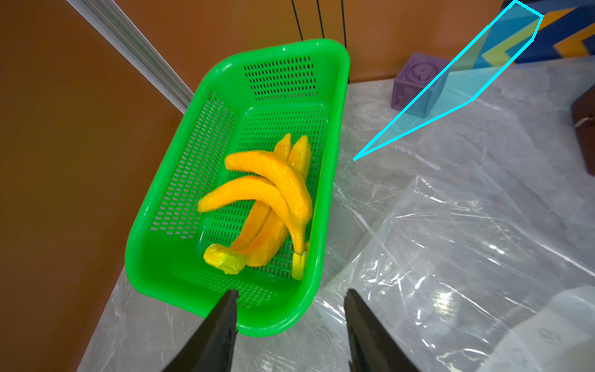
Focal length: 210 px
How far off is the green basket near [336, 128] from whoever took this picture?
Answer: 10 in
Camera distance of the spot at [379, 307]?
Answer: 10 in
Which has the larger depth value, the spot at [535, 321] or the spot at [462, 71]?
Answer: The spot at [462, 71]
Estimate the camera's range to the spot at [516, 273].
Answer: 9 in
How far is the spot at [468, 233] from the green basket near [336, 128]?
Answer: 8 in
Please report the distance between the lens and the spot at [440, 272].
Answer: 9 in
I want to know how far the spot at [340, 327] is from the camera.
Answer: 10 in
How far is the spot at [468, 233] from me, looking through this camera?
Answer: 10 in
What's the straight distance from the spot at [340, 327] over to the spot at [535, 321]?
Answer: 7 in
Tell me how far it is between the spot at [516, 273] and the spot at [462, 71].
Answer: 11 in
